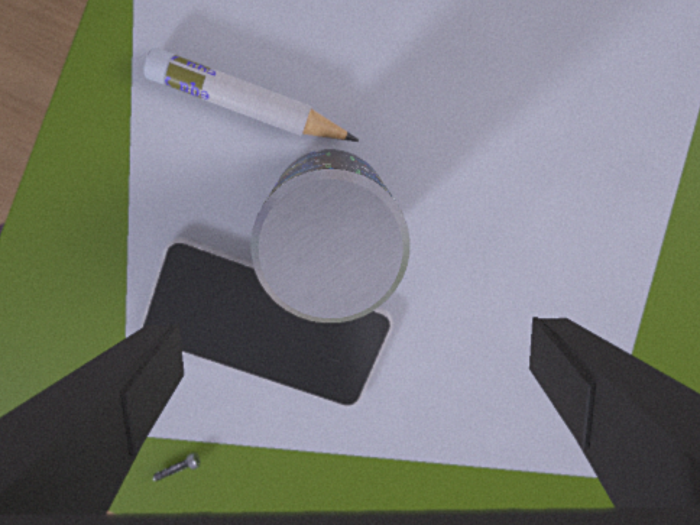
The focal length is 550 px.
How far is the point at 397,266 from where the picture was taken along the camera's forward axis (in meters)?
0.25

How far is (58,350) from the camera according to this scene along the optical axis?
0.38 metres

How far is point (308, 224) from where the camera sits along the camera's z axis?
0.25 m

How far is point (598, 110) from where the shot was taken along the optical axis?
1.130 ft

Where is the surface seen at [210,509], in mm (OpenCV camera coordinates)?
(-106, 187, 419)

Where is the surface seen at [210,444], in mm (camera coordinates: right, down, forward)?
(-102, 133, 403)

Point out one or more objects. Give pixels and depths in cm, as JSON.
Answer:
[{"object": "bolt", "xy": [177, 467], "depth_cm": 39.9}, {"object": "marker", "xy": [239, 96], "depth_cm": 31.6}, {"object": "phone", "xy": [259, 327], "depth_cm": 36.9}, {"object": "can", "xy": [330, 239], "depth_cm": 24.9}]

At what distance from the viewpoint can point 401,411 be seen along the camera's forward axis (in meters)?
0.40

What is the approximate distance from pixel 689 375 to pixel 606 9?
10.28 inches

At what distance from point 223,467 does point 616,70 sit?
38.1 cm

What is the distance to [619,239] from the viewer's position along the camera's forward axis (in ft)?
1.21

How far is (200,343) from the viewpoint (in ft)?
1.22

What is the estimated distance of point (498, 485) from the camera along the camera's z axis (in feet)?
1.39
